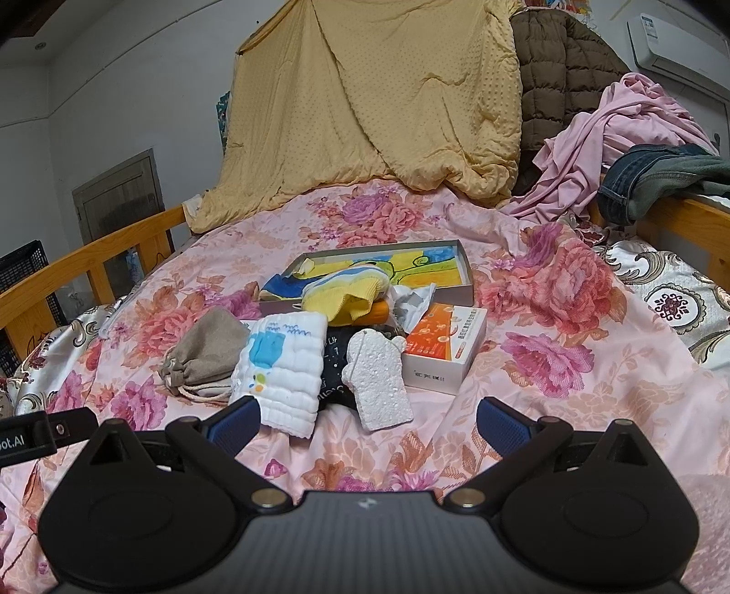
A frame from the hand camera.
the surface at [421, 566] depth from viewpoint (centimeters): 4.0
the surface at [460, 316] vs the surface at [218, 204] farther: surface at [218, 204]
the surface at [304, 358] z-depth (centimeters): 31.1
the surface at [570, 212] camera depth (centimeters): 57.2
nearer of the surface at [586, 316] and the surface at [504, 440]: surface at [504, 440]
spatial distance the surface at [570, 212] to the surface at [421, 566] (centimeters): 71.0
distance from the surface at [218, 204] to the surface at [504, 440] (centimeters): 115.3
